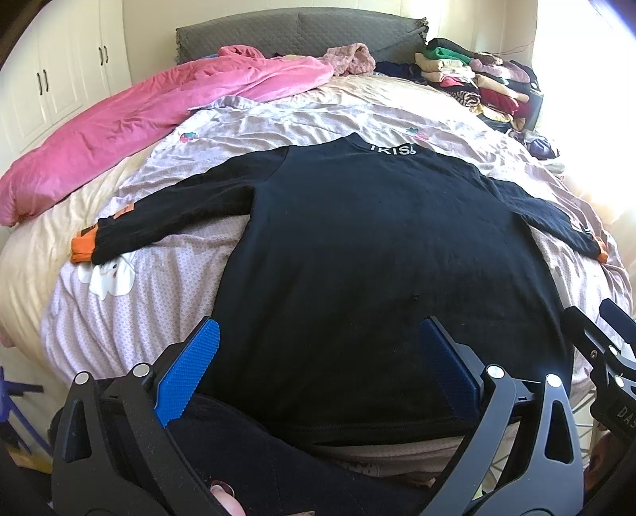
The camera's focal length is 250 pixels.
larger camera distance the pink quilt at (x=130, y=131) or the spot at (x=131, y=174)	the pink quilt at (x=130, y=131)
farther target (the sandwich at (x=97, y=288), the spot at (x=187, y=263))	not in view
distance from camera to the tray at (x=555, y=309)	not in the image
